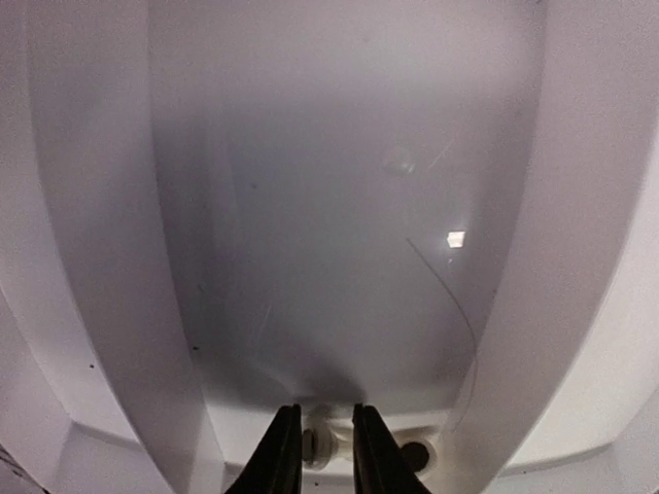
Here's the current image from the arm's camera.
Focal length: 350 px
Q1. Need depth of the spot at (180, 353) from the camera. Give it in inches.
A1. around 3.3 in

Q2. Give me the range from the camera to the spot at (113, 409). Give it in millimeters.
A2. around 109 mm

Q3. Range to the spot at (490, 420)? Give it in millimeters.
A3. around 72 mm

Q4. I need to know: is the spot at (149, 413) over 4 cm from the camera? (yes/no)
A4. yes

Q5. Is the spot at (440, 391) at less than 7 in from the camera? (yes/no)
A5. yes

